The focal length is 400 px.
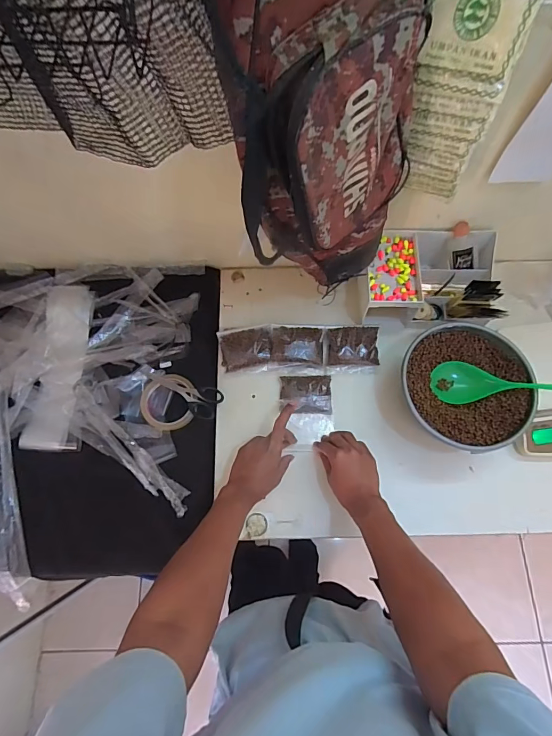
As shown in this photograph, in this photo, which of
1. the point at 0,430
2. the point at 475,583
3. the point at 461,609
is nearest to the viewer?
the point at 461,609

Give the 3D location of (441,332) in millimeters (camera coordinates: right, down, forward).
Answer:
(267, -57, 640)

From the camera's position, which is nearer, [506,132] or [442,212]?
[506,132]

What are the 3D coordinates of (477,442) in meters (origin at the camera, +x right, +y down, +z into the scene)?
(0.293, 0.109, 0.578)

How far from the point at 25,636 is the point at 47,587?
0.119 meters

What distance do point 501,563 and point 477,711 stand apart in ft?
3.962

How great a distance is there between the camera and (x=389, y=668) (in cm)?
38.0

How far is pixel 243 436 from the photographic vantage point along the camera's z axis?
677 mm

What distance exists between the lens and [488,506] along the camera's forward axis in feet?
2.115

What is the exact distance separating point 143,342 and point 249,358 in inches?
7.50

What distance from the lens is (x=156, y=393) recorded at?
2.274 ft

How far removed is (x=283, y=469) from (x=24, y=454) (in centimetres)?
41.4

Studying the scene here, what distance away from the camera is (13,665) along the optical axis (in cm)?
102.4

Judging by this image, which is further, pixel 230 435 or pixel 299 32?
pixel 230 435

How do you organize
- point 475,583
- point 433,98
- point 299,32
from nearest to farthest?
point 299,32, point 433,98, point 475,583

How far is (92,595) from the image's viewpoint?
1.266 meters

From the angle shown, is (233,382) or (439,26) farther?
(233,382)

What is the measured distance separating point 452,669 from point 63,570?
541mm

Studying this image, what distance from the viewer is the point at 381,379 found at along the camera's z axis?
2.341ft

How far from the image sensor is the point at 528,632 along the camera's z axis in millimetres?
1179

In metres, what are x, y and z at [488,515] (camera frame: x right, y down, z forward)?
(0.345, 0.239, 0.644)

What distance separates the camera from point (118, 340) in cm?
71.5

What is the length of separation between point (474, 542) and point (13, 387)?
139.6 centimetres
